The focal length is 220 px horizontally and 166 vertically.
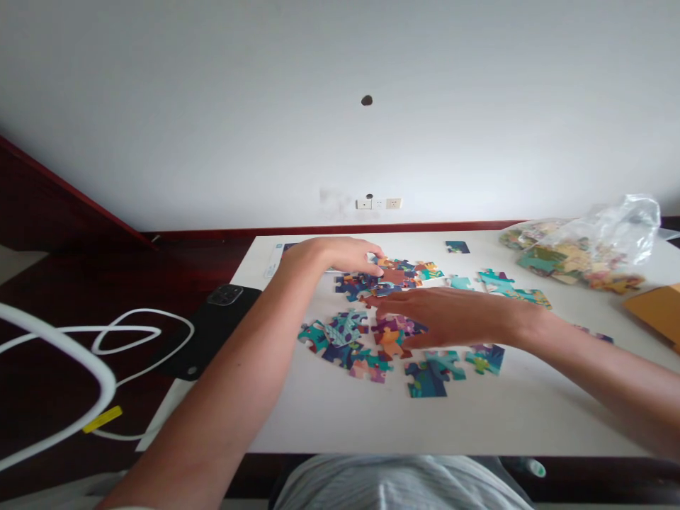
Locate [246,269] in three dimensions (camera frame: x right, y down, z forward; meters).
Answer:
(-0.194, 0.040, 0.476)

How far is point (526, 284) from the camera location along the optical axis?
1.195ft

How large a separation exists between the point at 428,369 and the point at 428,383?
0.020 meters

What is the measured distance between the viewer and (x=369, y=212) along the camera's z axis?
1366mm

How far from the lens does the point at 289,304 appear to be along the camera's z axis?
0.234 metres

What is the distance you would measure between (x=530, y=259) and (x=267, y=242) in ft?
1.806

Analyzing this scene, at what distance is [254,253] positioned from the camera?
1.677 feet

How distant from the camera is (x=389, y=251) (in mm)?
456

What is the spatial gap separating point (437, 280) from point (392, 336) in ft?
0.519

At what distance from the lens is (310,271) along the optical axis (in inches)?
9.53

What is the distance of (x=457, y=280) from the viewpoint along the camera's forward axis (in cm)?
38.7

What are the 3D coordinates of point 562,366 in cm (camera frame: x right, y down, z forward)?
(19.0, 12.6, 17.2)

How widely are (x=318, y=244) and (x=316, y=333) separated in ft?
0.651

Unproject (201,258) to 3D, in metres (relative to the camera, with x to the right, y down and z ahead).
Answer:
(-0.953, 0.032, 1.605)

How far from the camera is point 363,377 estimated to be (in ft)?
0.944

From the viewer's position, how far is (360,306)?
371 millimetres

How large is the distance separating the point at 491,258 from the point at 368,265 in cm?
29.0

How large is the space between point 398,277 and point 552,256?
0.276m
